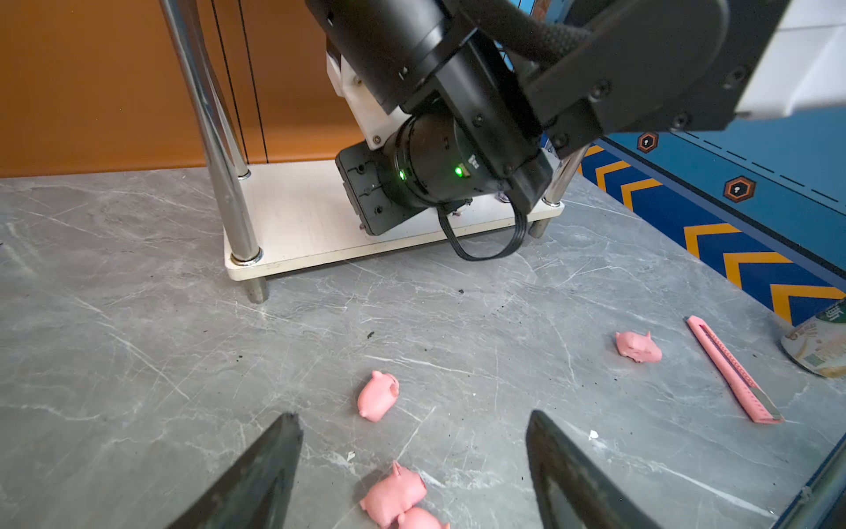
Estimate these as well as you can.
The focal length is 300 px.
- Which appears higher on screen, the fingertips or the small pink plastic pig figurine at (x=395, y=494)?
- The fingertips.
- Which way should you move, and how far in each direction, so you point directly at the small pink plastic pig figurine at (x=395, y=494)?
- Left 0.5 inches; down 6.4 inches.
